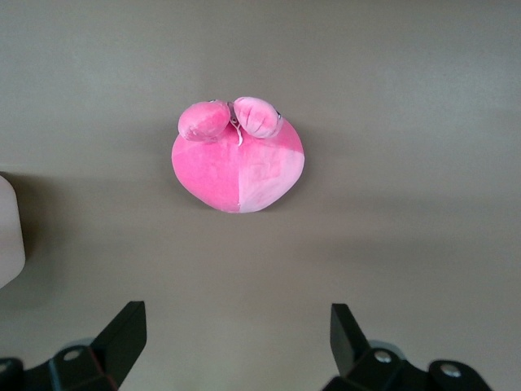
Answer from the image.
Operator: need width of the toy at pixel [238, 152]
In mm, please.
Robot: It measures about 178 mm.
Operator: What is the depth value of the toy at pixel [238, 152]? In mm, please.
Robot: 367 mm, roughly.
